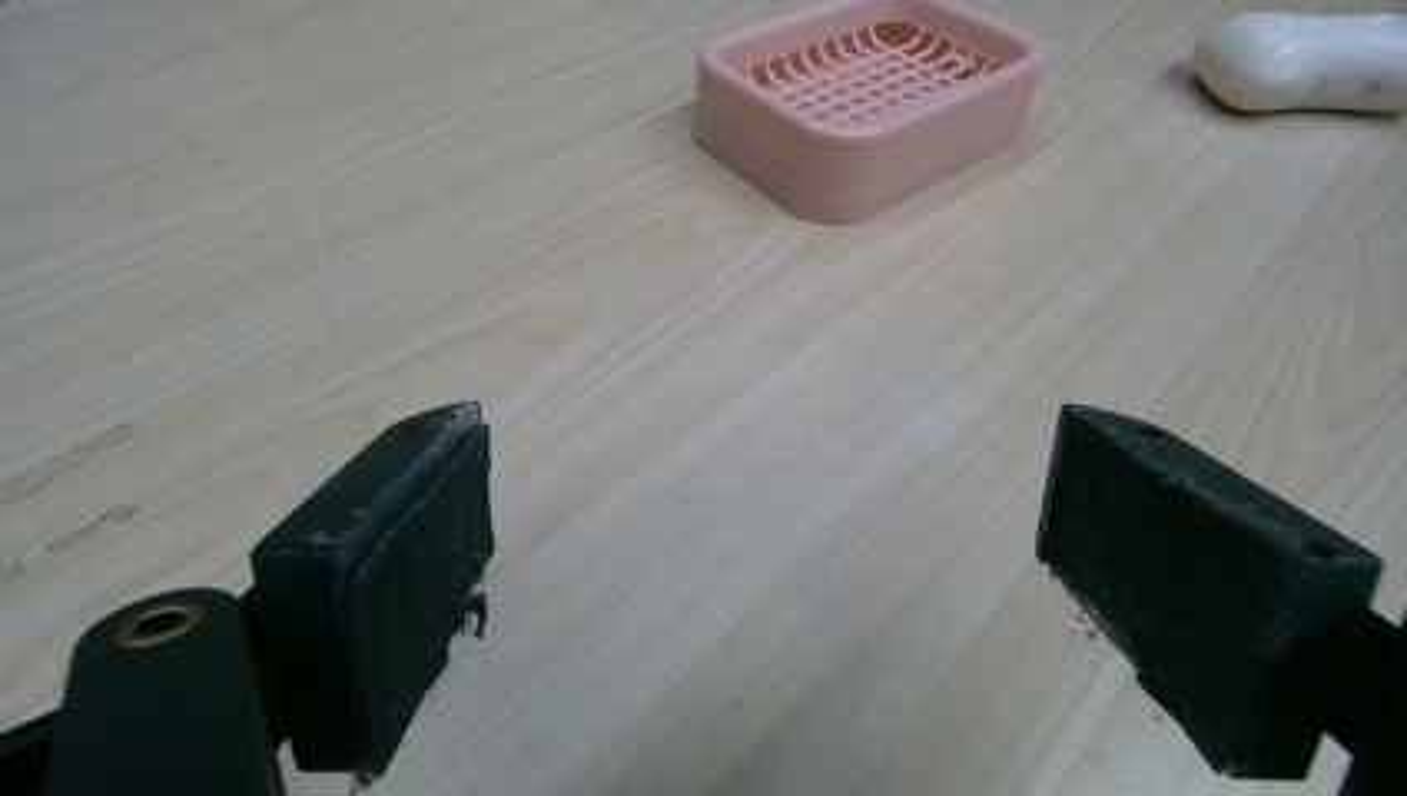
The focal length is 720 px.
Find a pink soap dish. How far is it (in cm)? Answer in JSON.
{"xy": [867, 91], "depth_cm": 28.5}
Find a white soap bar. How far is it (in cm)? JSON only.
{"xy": [1282, 61], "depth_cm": 29.4}
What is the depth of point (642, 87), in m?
0.308
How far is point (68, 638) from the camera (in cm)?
15.5
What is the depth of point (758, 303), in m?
0.227
